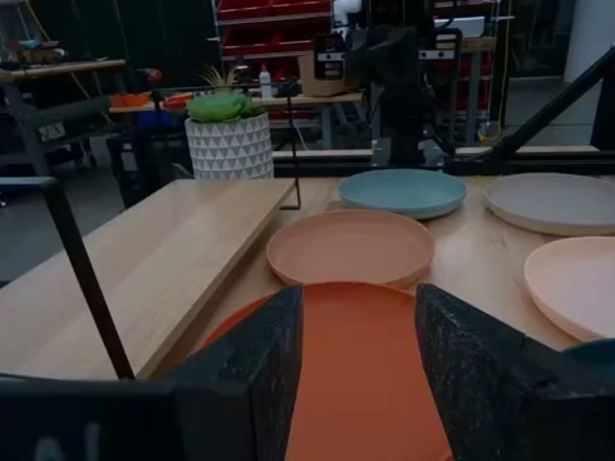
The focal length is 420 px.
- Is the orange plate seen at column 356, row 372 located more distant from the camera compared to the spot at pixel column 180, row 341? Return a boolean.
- False
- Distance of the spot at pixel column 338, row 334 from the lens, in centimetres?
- About 34.3 centimetres from the camera.
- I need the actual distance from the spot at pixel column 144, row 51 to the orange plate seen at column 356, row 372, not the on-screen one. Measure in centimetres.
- It comes to 491.9 centimetres.
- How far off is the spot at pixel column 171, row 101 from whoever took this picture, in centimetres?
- Around 344.8 centimetres.
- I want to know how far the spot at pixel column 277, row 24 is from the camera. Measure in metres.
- 4.242 metres, roughly.
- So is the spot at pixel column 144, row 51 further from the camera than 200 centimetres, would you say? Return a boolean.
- True
